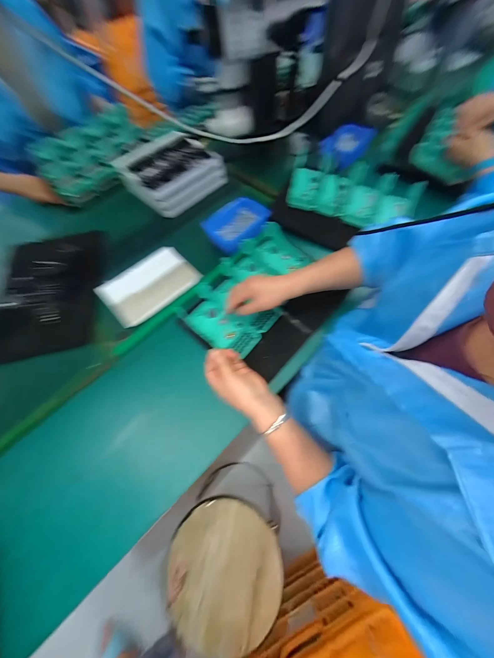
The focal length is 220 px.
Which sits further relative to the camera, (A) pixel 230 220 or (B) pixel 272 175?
(B) pixel 272 175

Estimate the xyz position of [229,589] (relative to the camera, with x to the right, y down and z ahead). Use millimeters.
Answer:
(-41, 595, 495)

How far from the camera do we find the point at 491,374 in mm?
154

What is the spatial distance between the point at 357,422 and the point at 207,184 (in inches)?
26.79

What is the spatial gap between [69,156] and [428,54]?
1.41 m

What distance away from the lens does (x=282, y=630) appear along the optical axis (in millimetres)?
590

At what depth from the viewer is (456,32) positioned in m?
0.80

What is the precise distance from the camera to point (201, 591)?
500 mm

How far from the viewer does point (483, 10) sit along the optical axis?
2.642ft

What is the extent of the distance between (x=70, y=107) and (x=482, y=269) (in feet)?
4.35

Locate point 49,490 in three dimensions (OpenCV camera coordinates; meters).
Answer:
(-0.340, 0.279, 0.374)

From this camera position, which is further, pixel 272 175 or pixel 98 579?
pixel 272 175

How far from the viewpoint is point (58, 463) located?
1.297 feet

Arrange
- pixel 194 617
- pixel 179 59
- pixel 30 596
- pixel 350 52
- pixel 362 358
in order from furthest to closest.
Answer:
1. pixel 179 59
2. pixel 350 52
3. pixel 194 617
4. pixel 30 596
5. pixel 362 358

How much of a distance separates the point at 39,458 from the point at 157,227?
589mm

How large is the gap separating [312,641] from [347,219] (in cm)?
105.4

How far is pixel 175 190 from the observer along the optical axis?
0.58m

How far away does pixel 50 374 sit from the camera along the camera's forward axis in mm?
437

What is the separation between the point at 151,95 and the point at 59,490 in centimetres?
183.5

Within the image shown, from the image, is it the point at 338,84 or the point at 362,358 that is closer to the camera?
the point at 362,358

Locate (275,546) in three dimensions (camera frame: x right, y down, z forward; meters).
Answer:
(0.069, 0.526, 0.524)

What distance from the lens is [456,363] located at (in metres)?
0.17

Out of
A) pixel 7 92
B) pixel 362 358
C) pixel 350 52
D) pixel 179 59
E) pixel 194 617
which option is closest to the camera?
pixel 362 358
